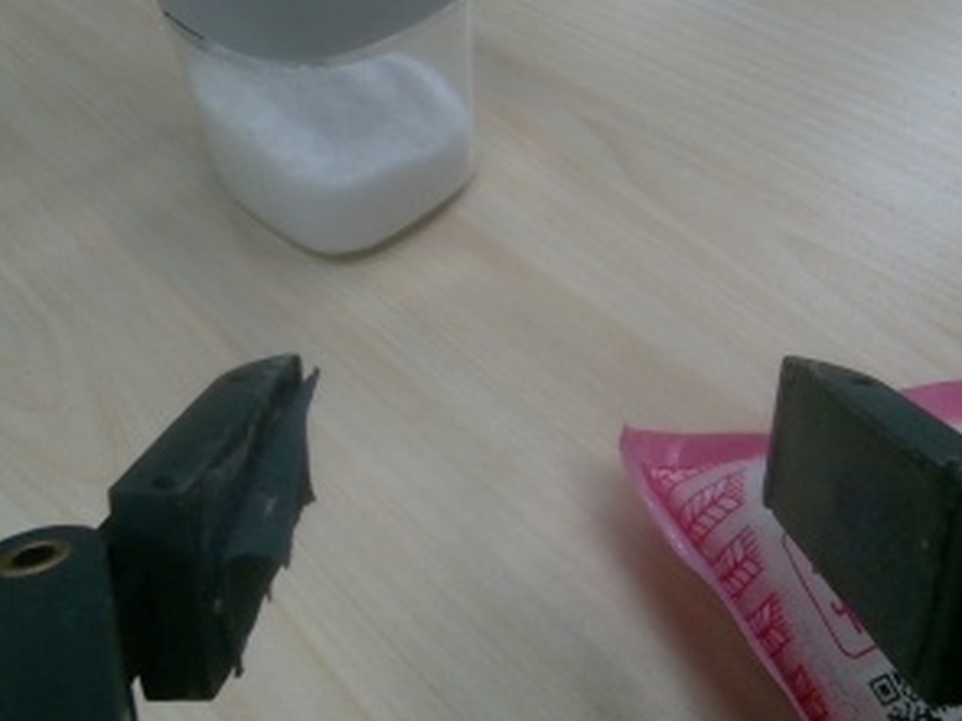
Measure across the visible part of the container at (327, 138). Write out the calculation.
Physical size ≈ 7.9 cm
Edge pixels: (197, 106), (471, 106)
Size in the image = 471 − 197 = 274 px
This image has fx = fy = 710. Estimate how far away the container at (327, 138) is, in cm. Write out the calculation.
Depth = focal length × physical size ÷ size in the image = 710 × 7.9 ÷ 274 = 20.5 cm
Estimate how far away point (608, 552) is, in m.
0.163
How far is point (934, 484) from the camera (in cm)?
6.8
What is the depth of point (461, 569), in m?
0.162
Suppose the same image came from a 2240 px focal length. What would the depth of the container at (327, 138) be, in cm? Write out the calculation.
Depth = focal length × physical size ÷ size in the image = 2240 × 7.9 ÷ 274 = 64.6 cm
